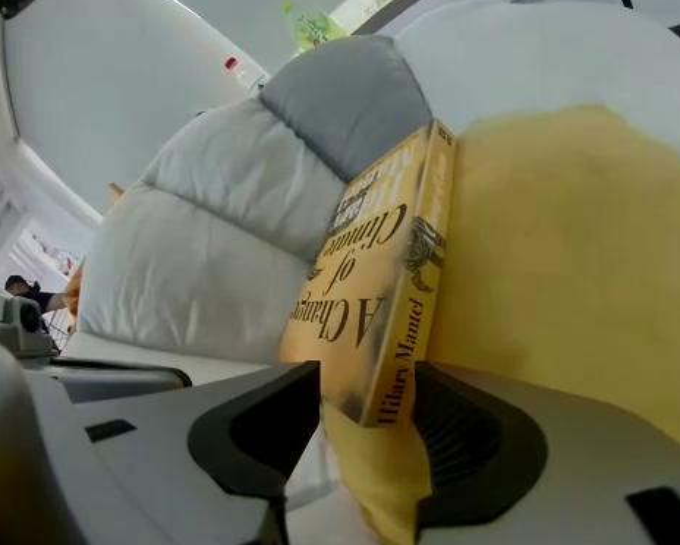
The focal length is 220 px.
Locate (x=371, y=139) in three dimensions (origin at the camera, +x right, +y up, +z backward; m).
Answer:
(0.038, 0.175, -0.260)

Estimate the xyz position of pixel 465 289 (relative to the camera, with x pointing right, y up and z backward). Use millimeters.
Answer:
(70, -11, -113)

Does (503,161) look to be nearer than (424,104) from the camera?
Yes

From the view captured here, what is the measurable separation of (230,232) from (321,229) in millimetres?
117

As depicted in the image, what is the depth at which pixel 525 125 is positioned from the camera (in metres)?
0.126

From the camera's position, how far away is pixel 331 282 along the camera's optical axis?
19.2cm

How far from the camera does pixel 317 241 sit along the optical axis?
288mm

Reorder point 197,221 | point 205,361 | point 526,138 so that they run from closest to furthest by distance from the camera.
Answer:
point 526,138
point 205,361
point 197,221

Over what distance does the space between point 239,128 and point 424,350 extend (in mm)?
361

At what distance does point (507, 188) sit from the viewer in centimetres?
11.6

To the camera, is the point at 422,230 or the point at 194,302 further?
the point at 194,302

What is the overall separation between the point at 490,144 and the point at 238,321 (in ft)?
0.989

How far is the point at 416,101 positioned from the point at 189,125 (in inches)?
14.65

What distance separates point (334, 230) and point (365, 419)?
19.6cm

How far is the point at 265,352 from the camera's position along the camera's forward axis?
0.775 feet

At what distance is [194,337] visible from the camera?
0.713 ft

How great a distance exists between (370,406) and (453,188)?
15.9 centimetres

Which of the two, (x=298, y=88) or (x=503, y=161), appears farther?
(x=298, y=88)

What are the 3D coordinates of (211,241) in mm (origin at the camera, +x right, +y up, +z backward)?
(-156, 36, -254)

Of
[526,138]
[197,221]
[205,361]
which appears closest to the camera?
[526,138]

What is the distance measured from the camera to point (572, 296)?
70mm

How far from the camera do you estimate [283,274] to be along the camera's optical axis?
270 mm

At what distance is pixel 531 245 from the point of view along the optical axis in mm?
93
